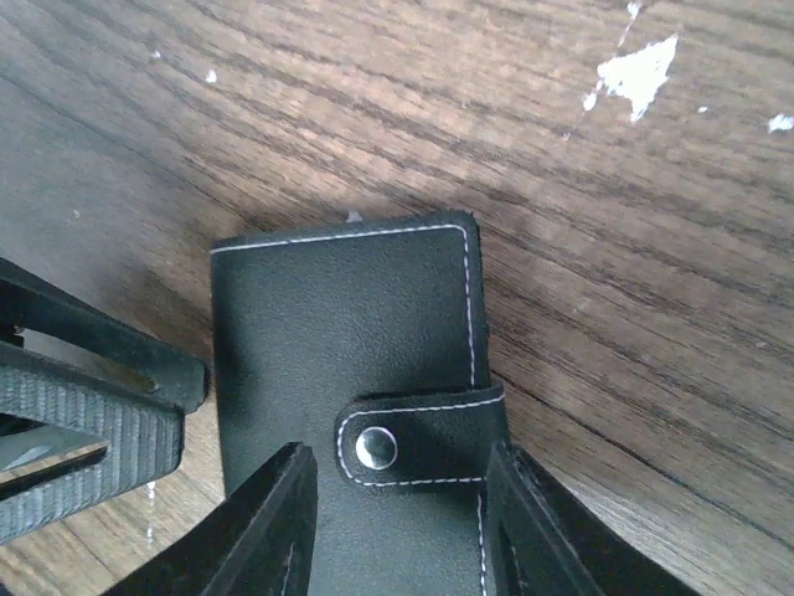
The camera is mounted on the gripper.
In which direction and by how much should the end effector translate sideways to align with the round metal snap @ (376, 443)? Answer: The side offset from the fingertips to the round metal snap @ (376, 443) works out to 0.6 centimetres left.
Compute the distance from the fingertips to the black card holder @ (351, 329). Answer: From the fingertips, the distance to the black card holder @ (351, 329) comes to 3.5 centimetres.
What move in the plane at right angles to the fingers makes the tool tip face the white scuff @ (635, 75) head-on? Answer: Depth aside, aligning with the white scuff @ (635, 75) needs a move of 5.3 centimetres right and 7.1 centimetres up.
